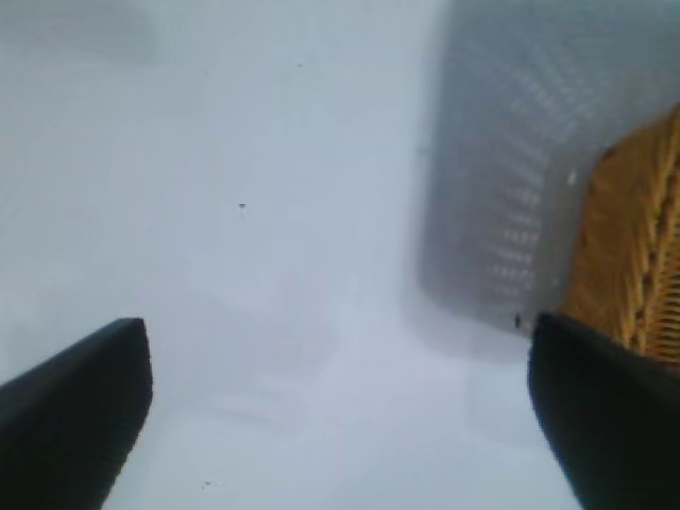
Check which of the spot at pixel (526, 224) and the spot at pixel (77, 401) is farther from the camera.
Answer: The spot at pixel (526, 224).
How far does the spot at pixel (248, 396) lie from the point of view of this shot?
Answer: 0.315 meters.
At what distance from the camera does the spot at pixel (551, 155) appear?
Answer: 0.290 meters.
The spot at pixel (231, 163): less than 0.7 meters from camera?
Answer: Yes.
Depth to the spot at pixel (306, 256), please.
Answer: 0.295 meters.
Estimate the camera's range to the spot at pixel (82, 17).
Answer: 0.256 meters.
